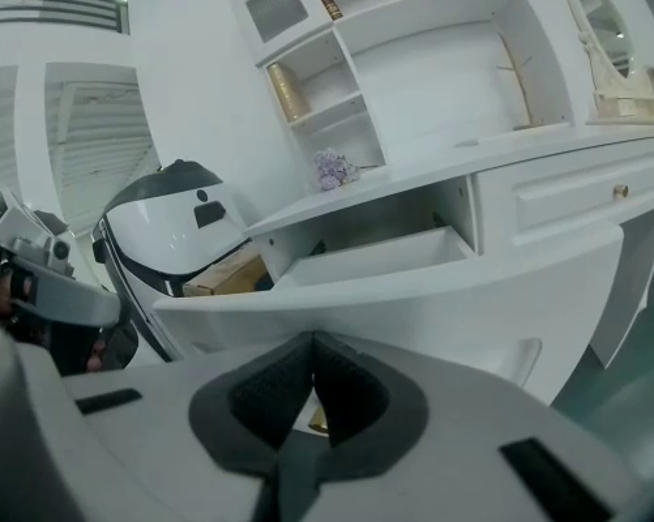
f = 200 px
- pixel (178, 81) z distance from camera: 74.5cm
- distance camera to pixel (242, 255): 54.7cm
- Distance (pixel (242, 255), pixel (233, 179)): 68.4cm
